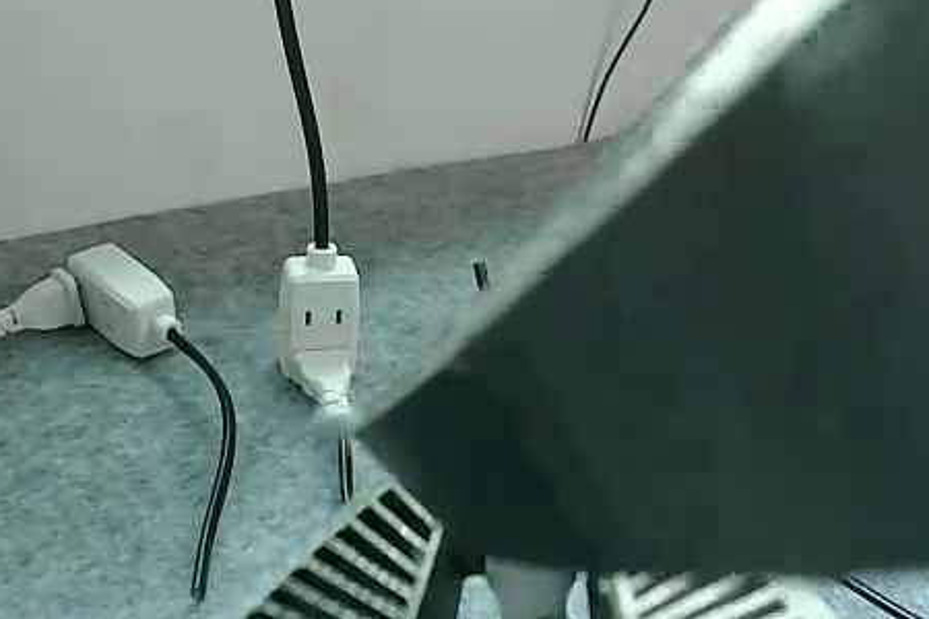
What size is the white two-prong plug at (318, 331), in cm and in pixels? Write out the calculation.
Physical size ≈ 5.9 cm
Opposite edges: (318, 250), (318, 403)
Apparent size = 403 − 250 = 153 px
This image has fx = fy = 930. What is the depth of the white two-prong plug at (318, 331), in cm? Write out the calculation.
Distance from the camera = focal length × physical size ÷ apparent size = 930 × 5.9 ÷ 153 = 35.9 cm
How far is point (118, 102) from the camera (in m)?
0.443
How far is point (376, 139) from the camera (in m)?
0.566
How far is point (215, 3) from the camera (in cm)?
45.4
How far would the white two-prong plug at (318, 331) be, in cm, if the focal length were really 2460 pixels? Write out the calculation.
Distance from the camera = focal length × physical size ÷ apparent size = 2460 × 5.9 ÷ 153 = 94.9 cm
